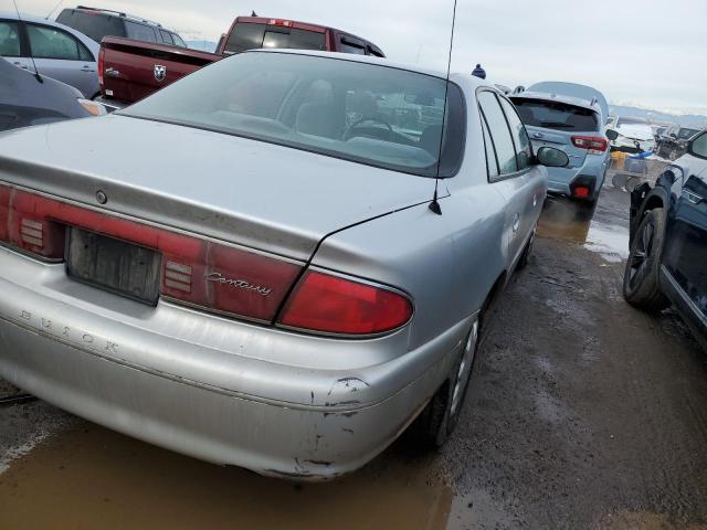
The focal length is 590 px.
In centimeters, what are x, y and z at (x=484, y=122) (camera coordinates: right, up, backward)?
(61, 67, -276)

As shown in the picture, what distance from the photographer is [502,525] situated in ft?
6.99

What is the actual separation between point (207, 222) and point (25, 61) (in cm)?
697

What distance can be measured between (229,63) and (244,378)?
199 cm

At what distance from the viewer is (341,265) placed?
151 centimetres

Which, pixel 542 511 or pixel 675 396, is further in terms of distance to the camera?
pixel 675 396

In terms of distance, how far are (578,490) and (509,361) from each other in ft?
3.82

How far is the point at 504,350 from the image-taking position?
365cm

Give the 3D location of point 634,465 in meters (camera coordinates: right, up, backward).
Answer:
(1.26, -0.90, -2.64)

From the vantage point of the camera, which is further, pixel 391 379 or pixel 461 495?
pixel 461 495

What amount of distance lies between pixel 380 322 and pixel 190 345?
0.50m

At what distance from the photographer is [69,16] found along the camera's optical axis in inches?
421

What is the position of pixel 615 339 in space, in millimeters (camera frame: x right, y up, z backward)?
(1831, -521, -4121)

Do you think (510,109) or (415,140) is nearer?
(415,140)

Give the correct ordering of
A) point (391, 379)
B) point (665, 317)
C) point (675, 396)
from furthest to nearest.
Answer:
point (665, 317) → point (675, 396) → point (391, 379)

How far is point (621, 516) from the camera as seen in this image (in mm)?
2291

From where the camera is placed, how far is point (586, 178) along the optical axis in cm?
786

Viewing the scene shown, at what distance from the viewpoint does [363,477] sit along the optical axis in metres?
2.28

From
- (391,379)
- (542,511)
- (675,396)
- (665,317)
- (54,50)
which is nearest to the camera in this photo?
(391,379)

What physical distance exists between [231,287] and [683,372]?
3311 mm

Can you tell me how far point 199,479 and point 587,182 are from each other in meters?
7.07

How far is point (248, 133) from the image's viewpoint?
2.31 metres

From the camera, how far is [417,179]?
2.07 m
